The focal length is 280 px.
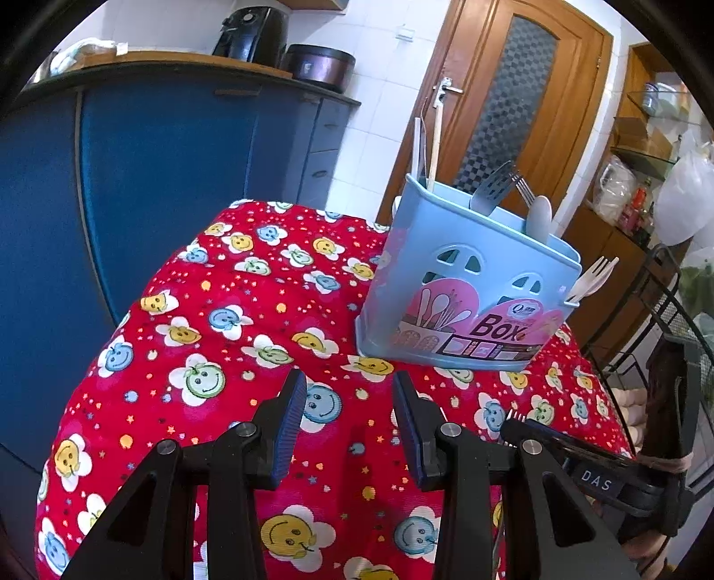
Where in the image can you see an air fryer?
[251, 33]

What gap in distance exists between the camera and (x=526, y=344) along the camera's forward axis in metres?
0.215

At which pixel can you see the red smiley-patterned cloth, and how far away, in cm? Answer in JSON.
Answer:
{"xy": [250, 312], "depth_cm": 23.1}

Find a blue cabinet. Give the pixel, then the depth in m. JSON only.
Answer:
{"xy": [156, 169], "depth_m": 0.359}

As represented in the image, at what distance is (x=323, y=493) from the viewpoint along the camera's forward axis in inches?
5.10

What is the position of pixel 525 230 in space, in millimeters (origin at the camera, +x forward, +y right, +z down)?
(204, 154, -67)

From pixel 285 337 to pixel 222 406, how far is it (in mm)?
86

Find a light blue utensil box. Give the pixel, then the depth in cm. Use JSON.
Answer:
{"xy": [464, 285], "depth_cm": 16.8}

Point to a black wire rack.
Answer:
(660, 312)

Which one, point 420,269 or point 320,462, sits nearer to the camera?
point 320,462

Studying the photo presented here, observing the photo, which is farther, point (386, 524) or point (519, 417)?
point (519, 417)

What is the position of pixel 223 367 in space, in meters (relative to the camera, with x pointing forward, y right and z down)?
(0.166, -0.084, 0.041)

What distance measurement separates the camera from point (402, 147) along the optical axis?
1160 millimetres

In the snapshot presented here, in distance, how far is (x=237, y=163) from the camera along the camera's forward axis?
59.0 cm

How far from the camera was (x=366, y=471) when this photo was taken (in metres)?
0.146

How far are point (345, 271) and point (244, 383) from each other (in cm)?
18.4

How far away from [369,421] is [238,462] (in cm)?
11.6

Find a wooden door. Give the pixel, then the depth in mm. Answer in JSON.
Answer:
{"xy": [504, 103], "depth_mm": 875}

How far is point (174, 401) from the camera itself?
0.449 feet

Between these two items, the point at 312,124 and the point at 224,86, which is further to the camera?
the point at 312,124

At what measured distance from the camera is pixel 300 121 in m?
0.765

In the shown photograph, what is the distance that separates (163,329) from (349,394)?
148 mm

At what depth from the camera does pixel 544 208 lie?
0.566 feet
